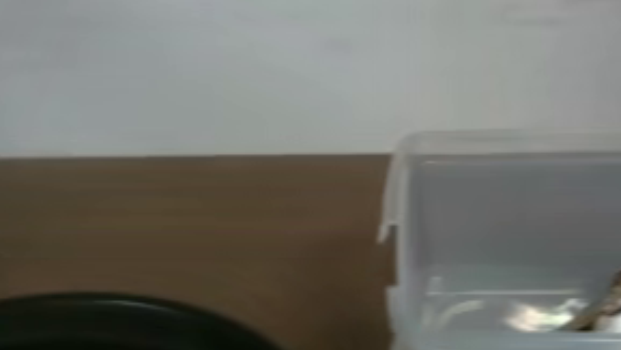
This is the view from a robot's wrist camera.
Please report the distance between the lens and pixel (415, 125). That's 24.4 in.
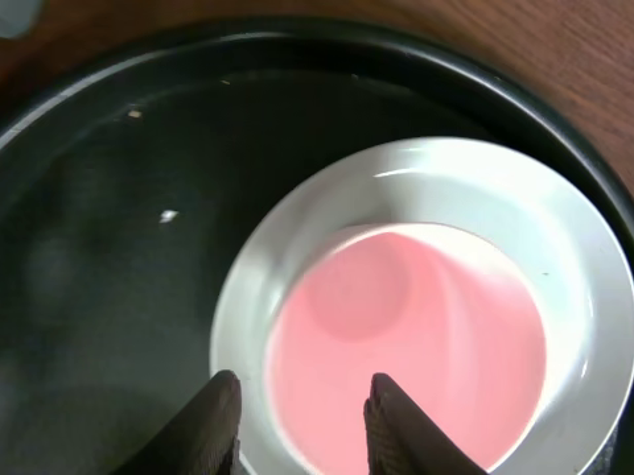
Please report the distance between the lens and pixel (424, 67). That's 6.9 in.
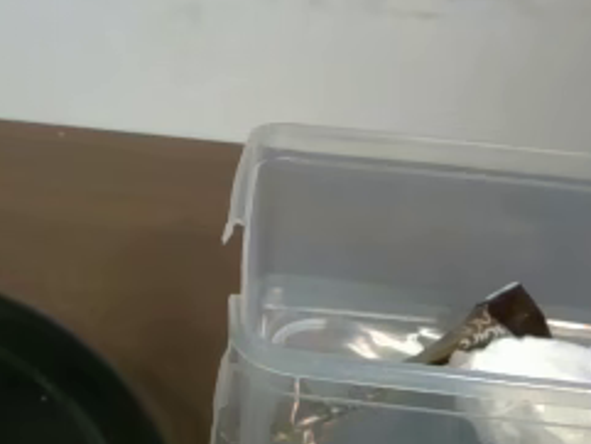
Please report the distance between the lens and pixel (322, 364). That's 9.1 in.
